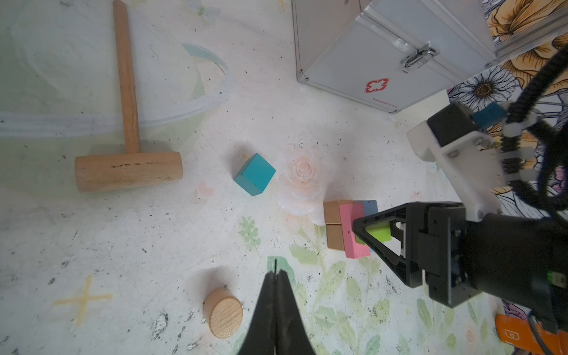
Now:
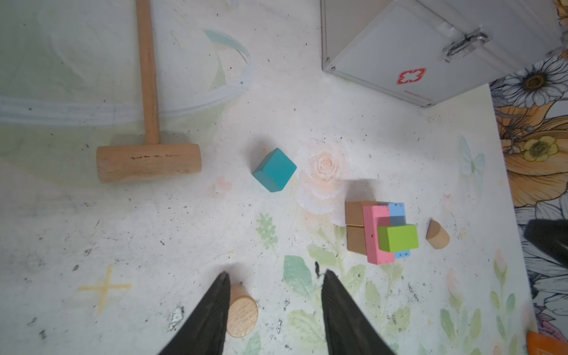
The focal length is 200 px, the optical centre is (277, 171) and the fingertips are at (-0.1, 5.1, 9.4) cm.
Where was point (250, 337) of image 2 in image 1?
[236, 339]
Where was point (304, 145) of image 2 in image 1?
[283, 151]
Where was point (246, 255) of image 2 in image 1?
[230, 258]
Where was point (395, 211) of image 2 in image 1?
[369, 208]
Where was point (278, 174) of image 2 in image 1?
[258, 178]
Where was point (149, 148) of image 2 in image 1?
[129, 157]
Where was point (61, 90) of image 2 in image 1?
[36, 103]
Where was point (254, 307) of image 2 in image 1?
[238, 308]
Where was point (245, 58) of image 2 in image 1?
[223, 70]
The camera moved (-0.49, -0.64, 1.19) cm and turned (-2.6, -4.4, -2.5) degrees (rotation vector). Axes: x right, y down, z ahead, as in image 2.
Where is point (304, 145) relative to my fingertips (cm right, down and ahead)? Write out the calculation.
In image 1: (283, 151)
Lens distortion: small
Without the rotation = (283, 151) rotated by (2.6, 4.4, 2.5) degrees = (300, 142)
Disparity in x = 300 - 304 = -4 px, too small to triangulate
Estimated depth ≈ 25.6 cm
Right of the camera ≈ 3.6 cm
Down from the camera ≈ -3.0 cm
Offset = (right, down, depth) - fingertips = (3.6, -3.0, 25.6) - (-0.1, 5.1, 9.4) = (3.7, -8.1, 16.2) cm
Between the fingers? no
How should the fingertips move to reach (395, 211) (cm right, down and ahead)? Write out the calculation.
In image 1: (369, 208)
Lens distortion: small
Without the rotation = (369, 208) rotated by (2.6, 4.4, 2.5) degrees = (386, 204)
Disparity in x = 386 - 395 = -9 px, too small to triangulate
Estimated depth ≈ 24.1 cm
Right of the camera ≈ 14.3 cm
Down from the camera ≈ 4.6 cm
Offset = (right, down, depth) - fingertips = (14.3, 4.6, 24.1) - (-0.1, 5.1, 9.4) = (14.4, -0.5, 14.7) cm
Between the fingers? no
